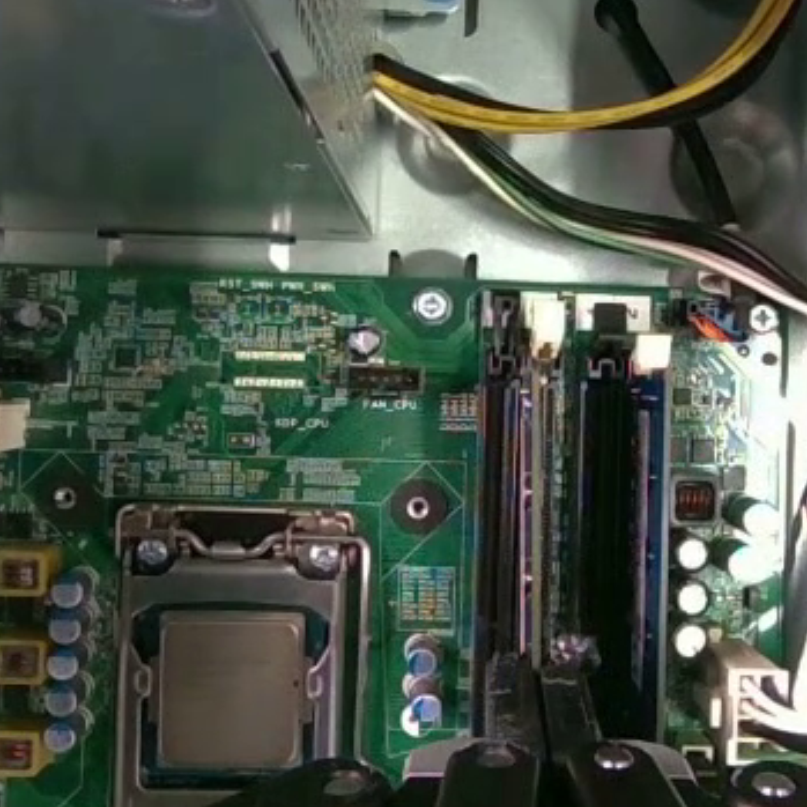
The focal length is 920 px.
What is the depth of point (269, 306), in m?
0.198
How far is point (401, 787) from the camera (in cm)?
9.8
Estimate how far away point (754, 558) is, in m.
0.193
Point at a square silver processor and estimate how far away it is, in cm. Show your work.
Pixel: (232, 683)
Opposite edges: (231, 611), (231, 775)
Size in pixels = 775 - 611 = 164 px
True size: about 3.4 cm
Depth = focal length * true size / size in pixels = 920 * 3.4 / 164 = 19.1 cm
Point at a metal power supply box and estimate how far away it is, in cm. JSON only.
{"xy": [1, 1], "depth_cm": 7.3}
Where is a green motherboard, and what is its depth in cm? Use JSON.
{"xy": [324, 371], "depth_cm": 19.8}
